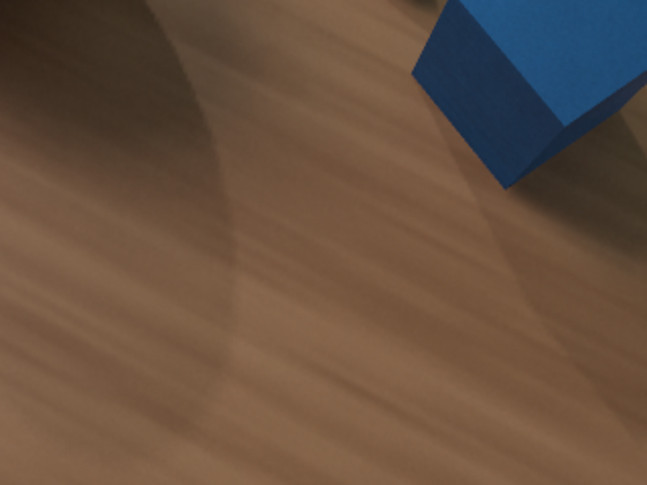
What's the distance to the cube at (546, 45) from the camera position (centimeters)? about 18.6 cm
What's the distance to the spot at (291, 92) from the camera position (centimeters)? about 21.3 cm
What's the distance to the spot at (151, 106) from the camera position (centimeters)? about 20.7 cm
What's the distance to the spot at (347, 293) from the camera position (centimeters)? about 20.1 cm
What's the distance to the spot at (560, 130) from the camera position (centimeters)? about 18.3 cm
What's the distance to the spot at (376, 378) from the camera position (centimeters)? about 19.6 cm
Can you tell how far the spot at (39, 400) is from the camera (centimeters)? about 18.5 cm
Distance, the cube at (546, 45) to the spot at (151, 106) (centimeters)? about 8.1 cm
